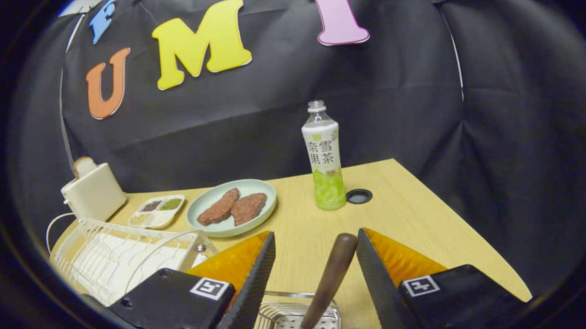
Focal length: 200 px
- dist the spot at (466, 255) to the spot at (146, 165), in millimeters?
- 906 mm
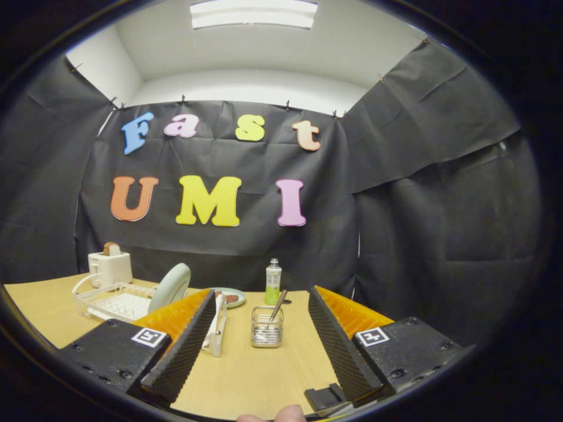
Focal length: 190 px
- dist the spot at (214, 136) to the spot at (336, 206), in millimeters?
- 892 mm
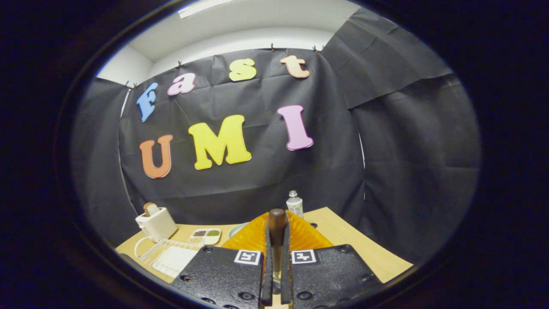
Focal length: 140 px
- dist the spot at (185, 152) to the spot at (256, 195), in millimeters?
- 514 mm
